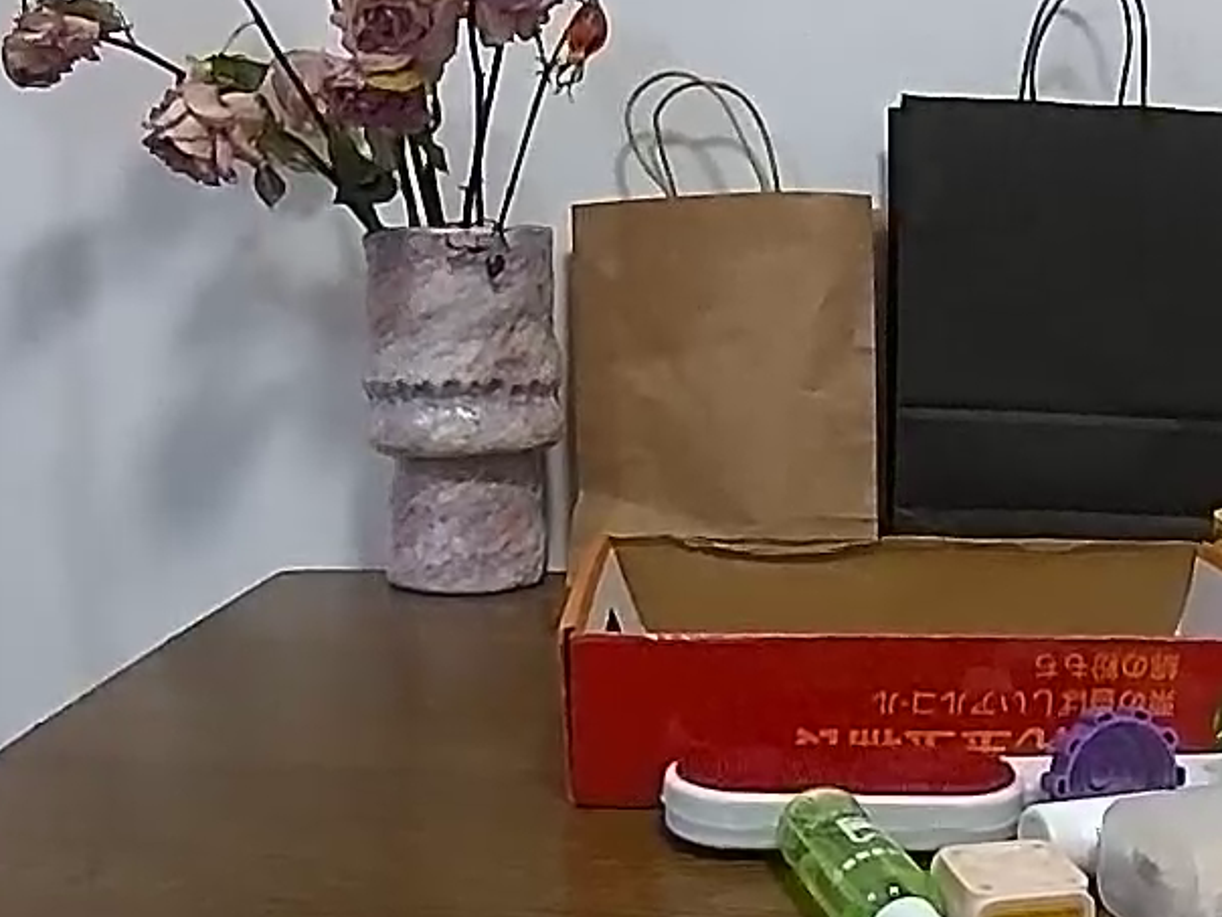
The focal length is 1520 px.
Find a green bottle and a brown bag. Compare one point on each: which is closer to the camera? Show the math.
Green bottle: at (846, 867), depth ≈ 46.7 cm
Brown bag: at (723, 318), depth ≈ 98.5 cm
Depths: 46.7 < 98.5
Closer: green bottle
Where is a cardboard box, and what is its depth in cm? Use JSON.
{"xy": [690, 646], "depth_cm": 57.5}
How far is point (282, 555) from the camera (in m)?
1.131
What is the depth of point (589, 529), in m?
1.031
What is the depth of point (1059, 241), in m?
0.899
